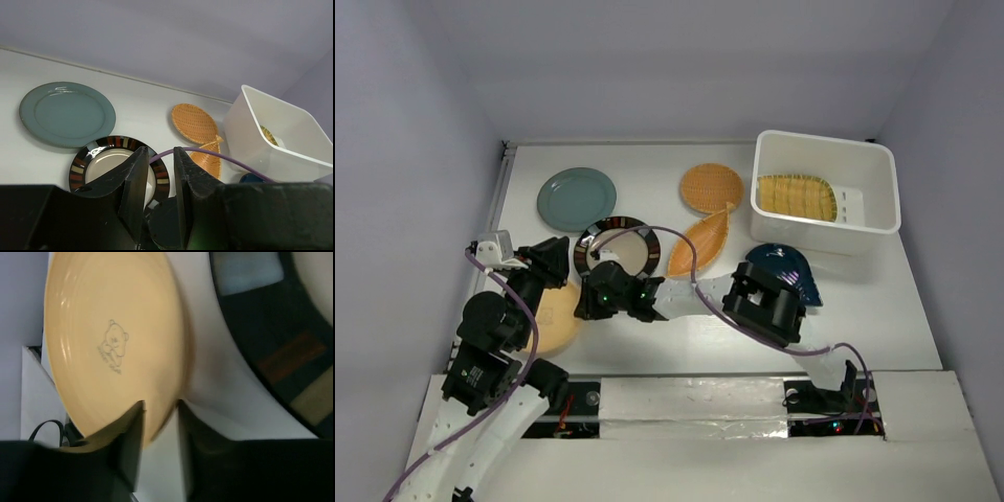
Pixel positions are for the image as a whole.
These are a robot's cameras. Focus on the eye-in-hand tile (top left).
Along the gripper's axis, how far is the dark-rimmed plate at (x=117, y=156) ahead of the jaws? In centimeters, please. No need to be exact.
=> 17 cm.
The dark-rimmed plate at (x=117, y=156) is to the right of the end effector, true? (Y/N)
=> N.
